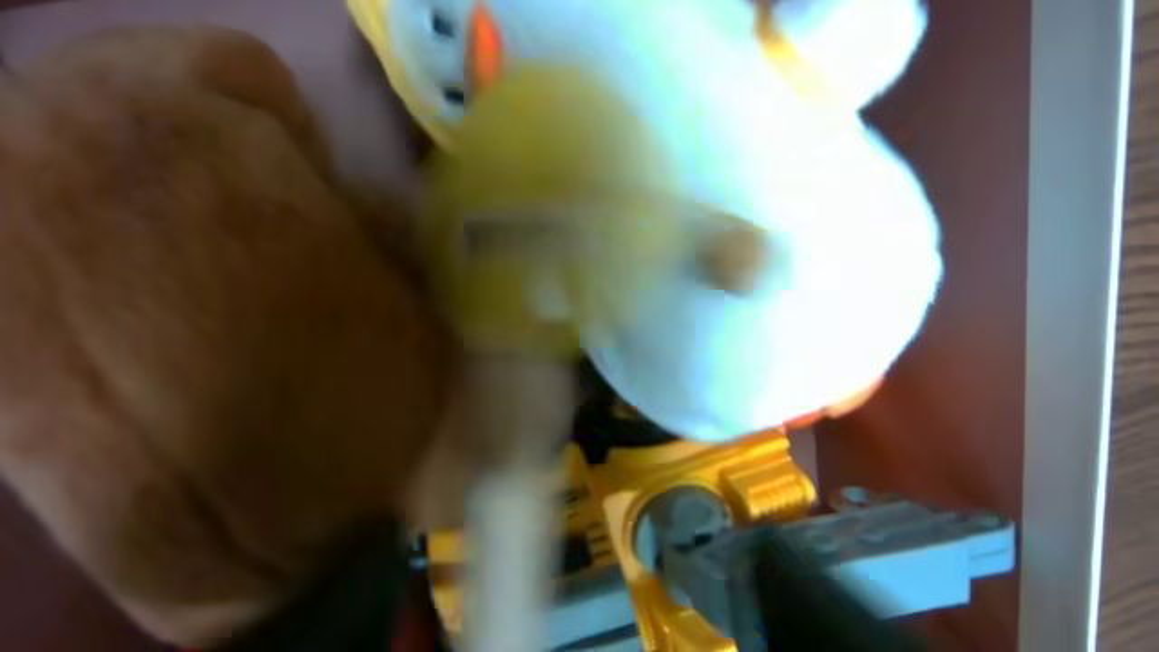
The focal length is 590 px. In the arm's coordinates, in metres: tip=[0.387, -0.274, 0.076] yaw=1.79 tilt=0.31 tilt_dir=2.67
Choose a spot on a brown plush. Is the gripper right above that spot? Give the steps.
Brown plush: at (181, 363)
Spot straight below the gripper: (559, 483)
Gap right in the image ~ -0.056 m
Gap up in the image ~ 0.031 m
Image right, in the arm's axes = (cos(yaw), sin(yaw)) = (cos(1.79), sin(1.79)) = (-0.217, 0.976)
Image up, in the arm's axes = (-sin(yaw), cos(yaw)) = (-0.976, -0.217)
Move = gap right * image right + gap up * image up = -0.056 * (-0.217, 0.976) + 0.031 * (-0.976, -0.217) = (-0.018, -0.061) m
New position = tip + move = (0.387, -0.274) + (-0.018, -0.061) = (0.369, -0.335) m
Length of the move = sqrt((-0.018)**2 + (-0.061)**2) = 0.064 m
Lined up (within 0.02 m)? 0.064 >= 0.02, so no
